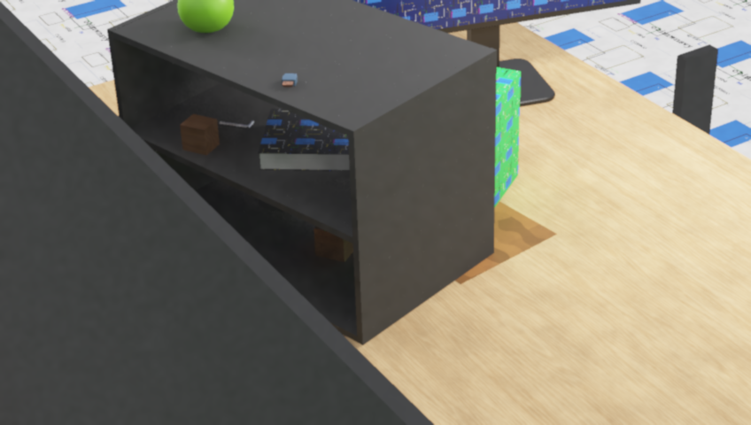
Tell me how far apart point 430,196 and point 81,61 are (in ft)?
9.619

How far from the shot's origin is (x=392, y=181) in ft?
6.706

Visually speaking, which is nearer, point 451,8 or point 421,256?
point 421,256

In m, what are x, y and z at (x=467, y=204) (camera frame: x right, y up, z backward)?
(0.134, 0.011, -2.207)

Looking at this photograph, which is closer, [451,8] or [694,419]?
[694,419]

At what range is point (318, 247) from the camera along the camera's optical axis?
2.291 m

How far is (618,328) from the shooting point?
214.1 cm

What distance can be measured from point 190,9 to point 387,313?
1.702ft

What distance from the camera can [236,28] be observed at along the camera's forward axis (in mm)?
2212

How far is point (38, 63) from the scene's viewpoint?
1952 millimetres

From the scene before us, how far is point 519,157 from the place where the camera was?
2556 millimetres

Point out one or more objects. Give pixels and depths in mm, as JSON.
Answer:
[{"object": "plug", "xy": [289, 80], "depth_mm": 2048}]

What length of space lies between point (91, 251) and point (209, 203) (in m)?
0.447

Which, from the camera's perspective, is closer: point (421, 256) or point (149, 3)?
point (421, 256)

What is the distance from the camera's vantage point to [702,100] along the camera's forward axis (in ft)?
11.810

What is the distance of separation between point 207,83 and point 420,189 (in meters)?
0.485

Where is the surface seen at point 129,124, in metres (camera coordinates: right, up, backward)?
(-0.377, 0.135, -2.309)

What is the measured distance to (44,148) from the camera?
2.055 metres
